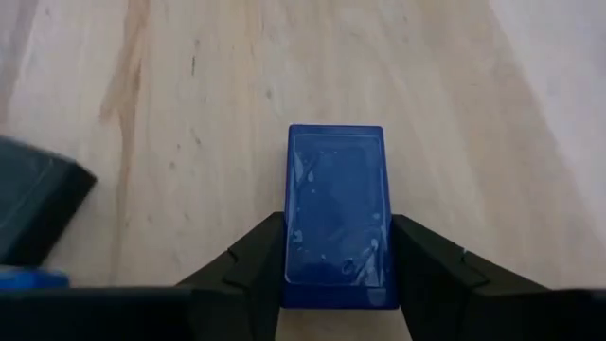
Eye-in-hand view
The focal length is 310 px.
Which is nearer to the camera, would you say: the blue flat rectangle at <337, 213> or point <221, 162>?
the blue flat rectangle at <337, 213>

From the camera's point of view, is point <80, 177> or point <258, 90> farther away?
point <258, 90>

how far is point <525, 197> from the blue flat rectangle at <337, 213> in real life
about 9.0 centimetres

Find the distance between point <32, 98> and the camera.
about 12.0 centimetres

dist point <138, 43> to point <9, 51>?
about 5.0 centimetres

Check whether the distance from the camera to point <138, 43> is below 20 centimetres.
yes

